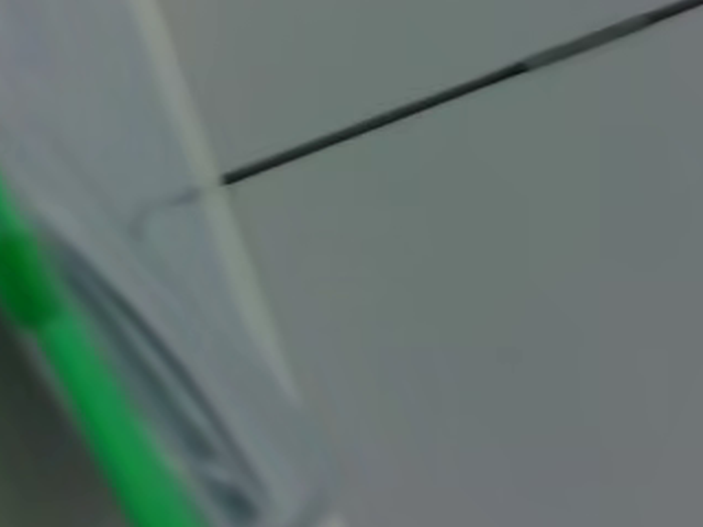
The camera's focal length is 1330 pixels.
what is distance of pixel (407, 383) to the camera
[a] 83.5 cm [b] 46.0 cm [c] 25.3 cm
[b] 46.0 cm
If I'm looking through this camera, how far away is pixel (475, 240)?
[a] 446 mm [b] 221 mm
[a] 446 mm
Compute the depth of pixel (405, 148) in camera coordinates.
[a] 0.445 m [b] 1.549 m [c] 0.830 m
[a] 0.445 m
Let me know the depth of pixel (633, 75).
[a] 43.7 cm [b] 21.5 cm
[a] 43.7 cm
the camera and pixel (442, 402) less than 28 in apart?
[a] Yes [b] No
[a] Yes
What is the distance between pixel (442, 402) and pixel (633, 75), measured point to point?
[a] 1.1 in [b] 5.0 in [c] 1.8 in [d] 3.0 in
[b] 5.0 in
